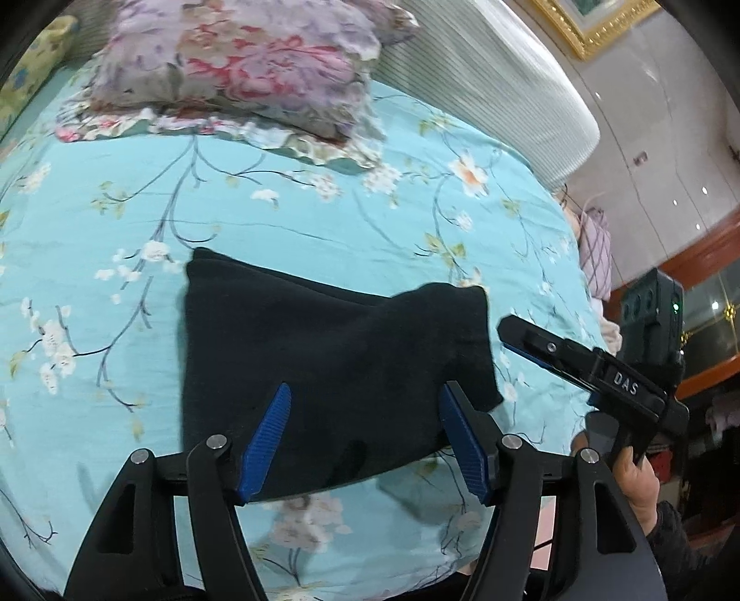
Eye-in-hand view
Pixel column 558, row 283: more than 300 mm from the lens or not? Answer yes or no.
=> yes
For the log: distance between the turquoise flowered sheet at column 301, row 222 and pixel column 420, row 232 in mm? Digits only.
=> 166
Find the depth of pixel column 212, row 317. Measure in mm. Digits only.
=> 169
